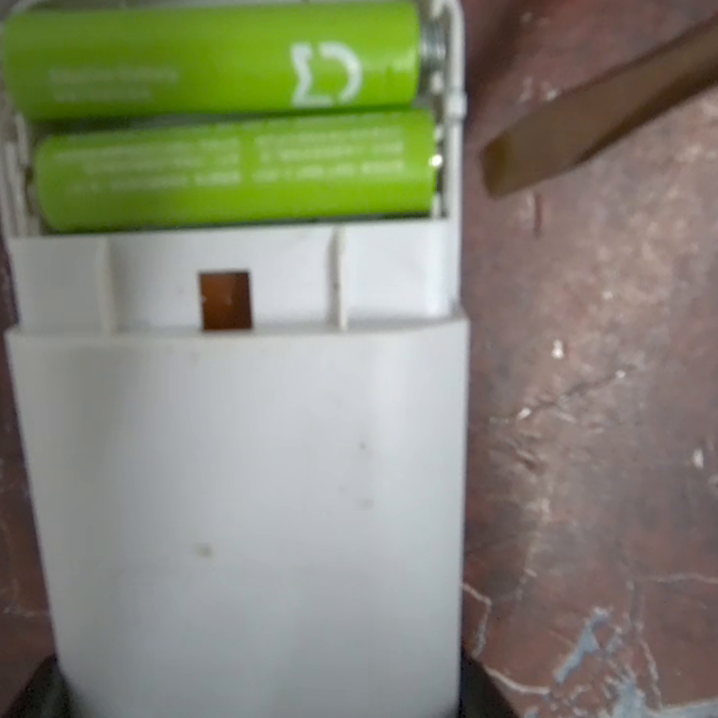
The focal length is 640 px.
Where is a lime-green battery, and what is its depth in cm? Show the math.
Position in the image: (323, 166)
Endpoints: (32, 182), (439, 161)
Size in the image = sqrt((439 - 32)^2 + (182 - 161)^2) = 408 px
Actual size ≈ 4.3 cm
Distance = focal length * actual size / size in the image = 640 * 4.3 / 408 = 6.7 cm
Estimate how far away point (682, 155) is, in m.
0.08
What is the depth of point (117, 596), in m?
0.08
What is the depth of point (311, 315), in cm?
7.0
